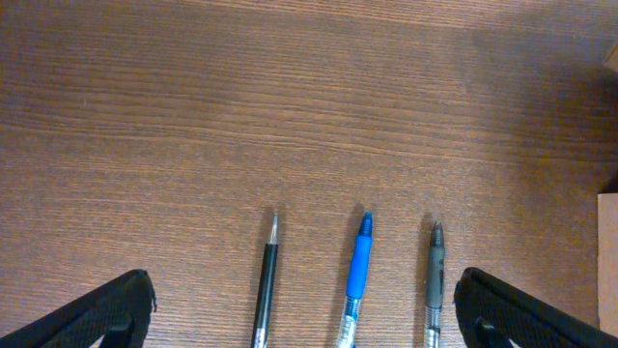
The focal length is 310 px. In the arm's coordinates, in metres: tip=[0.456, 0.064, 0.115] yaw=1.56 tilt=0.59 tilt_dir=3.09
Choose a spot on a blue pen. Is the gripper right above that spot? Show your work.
Blue pen: at (359, 265)
Where the gripper would land: (302, 247)
Error right in the image ≈ 0.038 m
Error up in the image ≈ -0.011 m
Image right, in the arm's axes = (cos(yaw), sin(yaw)) = (cos(1.56), sin(1.56)) = (0.011, 1.000)
Image up, in the arm's axes = (-sin(yaw), cos(yaw)) = (-1.000, 0.011)
Move = error right · image right + error up · image up = 0.038 · (0.011, 1.000) + (-0.011) · (-1.000, 0.011) = (0.011, 0.038) m
Goal = tip + move = (0.456, 0.064) + (0.011, 0.038) = (0.467, 0.102) m
Length of the move = √(0.011² + 0.038²) = 0.040 m
Lined up (within 0.02 m)? 0.040 ≥ 0.02, so no
